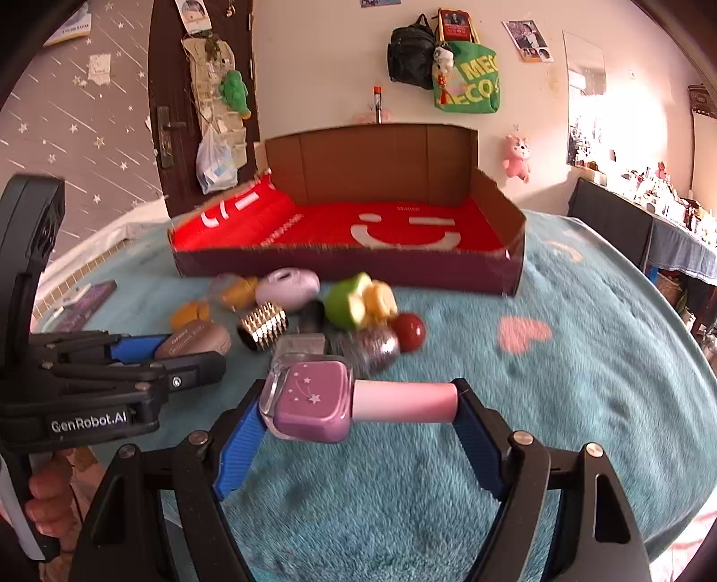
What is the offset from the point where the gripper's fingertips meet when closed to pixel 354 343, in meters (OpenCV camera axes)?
(-0.004, -0.019, 0.022)

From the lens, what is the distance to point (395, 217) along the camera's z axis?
1.267ft

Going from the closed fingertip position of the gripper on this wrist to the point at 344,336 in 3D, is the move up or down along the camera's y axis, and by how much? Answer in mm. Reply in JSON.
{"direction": "up", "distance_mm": 22}

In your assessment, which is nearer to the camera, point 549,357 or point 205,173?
point 549,357

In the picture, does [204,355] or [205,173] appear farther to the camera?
[205,173]

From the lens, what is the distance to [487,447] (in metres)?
0.068

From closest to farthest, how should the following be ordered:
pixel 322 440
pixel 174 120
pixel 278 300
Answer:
1. pixel 322 440
2. pixel 278 300
3. pixel 174 120

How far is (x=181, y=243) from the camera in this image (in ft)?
0.876

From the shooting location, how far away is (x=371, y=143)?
0.378m

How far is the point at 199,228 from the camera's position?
0.297 metres

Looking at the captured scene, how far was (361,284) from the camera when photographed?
0.589ft

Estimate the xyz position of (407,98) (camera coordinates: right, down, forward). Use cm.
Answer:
(24.1, -106.4, 105.7)

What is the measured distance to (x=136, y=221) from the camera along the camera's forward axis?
2.031ft

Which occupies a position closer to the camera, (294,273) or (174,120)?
(294,273)

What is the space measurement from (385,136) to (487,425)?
427 mm

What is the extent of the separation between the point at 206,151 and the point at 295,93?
63.6 centimetres

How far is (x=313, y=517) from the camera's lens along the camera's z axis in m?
0.094

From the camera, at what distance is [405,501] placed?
0.098 meters

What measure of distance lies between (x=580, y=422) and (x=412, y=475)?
10.4cm

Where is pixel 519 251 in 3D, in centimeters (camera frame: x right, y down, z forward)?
(12.2, -4.5, 18.1)

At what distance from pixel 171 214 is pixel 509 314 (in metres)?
1.116

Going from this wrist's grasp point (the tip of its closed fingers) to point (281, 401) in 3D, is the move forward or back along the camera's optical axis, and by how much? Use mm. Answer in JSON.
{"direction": "back", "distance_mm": 33}

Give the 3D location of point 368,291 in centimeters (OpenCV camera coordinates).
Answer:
(0.6, -1.3, 17.8)

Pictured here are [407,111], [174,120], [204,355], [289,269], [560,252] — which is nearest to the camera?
[204,355]

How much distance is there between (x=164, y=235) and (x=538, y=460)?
64.6 centimetres

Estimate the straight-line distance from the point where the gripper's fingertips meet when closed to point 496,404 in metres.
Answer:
0.077
